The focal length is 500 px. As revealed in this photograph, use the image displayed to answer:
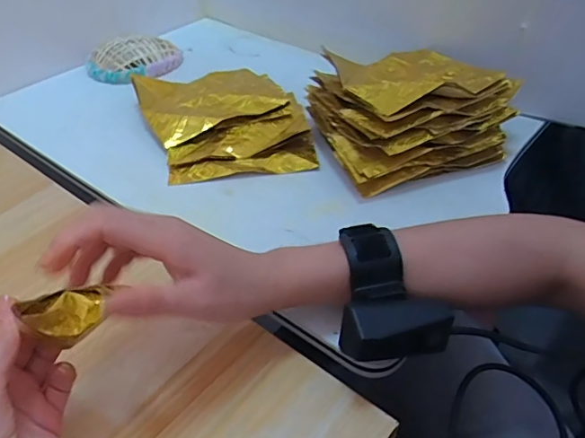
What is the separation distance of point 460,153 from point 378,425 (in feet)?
0.88

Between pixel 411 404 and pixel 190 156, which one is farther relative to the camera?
pixel 190 156

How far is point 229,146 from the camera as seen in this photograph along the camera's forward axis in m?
0.53

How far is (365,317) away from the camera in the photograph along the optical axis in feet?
0.99

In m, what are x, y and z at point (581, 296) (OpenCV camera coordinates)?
(0.196, 0.053, 0.341)

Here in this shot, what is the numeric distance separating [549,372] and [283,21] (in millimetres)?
584

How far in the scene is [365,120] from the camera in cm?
46.3

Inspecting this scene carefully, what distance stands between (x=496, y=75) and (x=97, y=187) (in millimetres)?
404

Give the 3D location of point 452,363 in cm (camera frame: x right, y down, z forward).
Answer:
(13.2, 11.9, 41.5)

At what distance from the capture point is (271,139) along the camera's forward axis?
1.779ft

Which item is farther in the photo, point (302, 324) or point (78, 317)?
point (302, 324)

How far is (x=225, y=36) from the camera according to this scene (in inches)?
30.17

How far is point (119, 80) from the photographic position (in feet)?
2.17

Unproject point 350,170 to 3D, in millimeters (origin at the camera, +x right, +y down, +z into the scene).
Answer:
(53, -44, 459)

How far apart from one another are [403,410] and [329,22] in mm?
510

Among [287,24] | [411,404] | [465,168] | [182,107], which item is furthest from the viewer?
[287,24]

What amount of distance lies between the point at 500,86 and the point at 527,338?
0.805 ft

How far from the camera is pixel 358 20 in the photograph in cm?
62.3

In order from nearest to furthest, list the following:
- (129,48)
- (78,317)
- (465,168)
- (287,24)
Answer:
(78,317) < (465,168) < (129,48) < (287,24)

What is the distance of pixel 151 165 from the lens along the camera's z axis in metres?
0.51

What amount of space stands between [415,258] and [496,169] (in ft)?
0.66

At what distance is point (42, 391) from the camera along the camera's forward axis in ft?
0.95

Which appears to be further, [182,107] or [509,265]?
[182,107]
